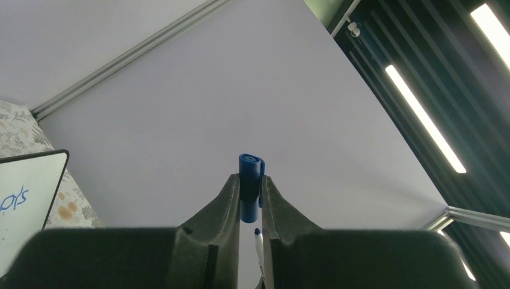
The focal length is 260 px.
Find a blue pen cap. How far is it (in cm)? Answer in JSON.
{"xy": [250, 162], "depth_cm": 14.0}
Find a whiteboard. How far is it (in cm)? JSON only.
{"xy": [30, 171], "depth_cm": 37.3}
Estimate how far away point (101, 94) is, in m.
0.849
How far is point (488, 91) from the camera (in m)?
2.163
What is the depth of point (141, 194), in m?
0.835
